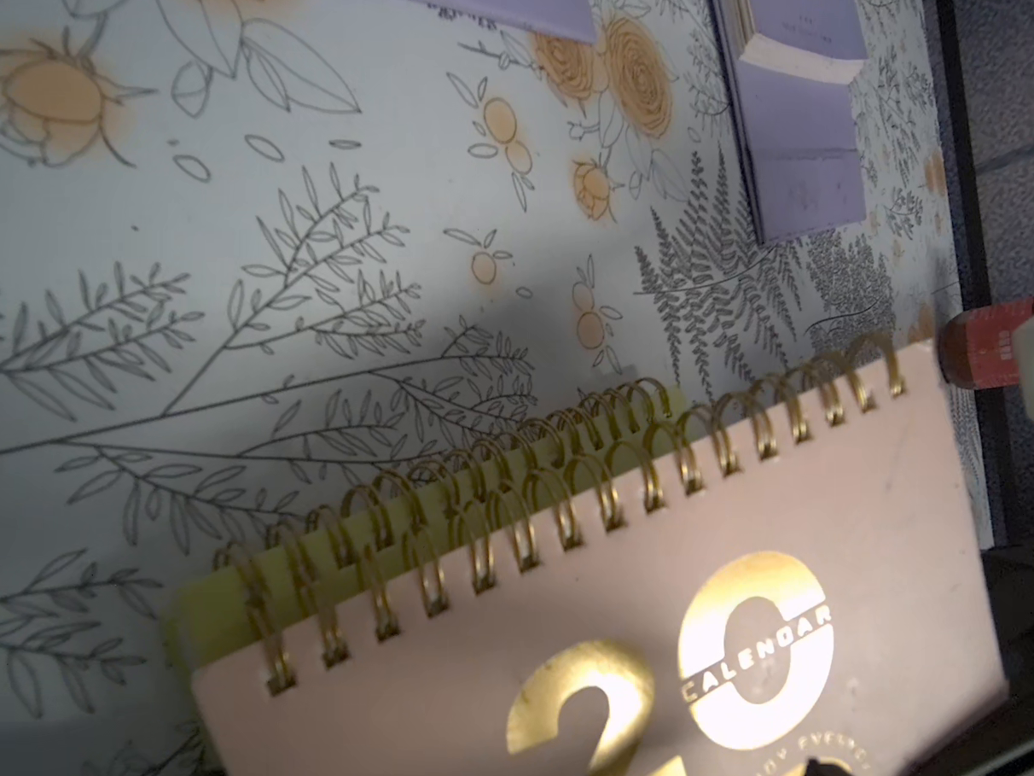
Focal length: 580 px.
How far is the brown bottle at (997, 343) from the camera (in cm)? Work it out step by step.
Real span ~ 6.0 cm
Edges: (989, 305), (1007, 385)
Span in pixels = sqrt((1007 - 989)**2 + (385 - 305)**2) = 82 px
Depth = focal length * real span / span in pixels = 580 * 6.0 / 82 = 42.4 cm
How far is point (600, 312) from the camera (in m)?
0.187
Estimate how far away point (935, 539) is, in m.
0.123
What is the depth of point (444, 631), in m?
0.093
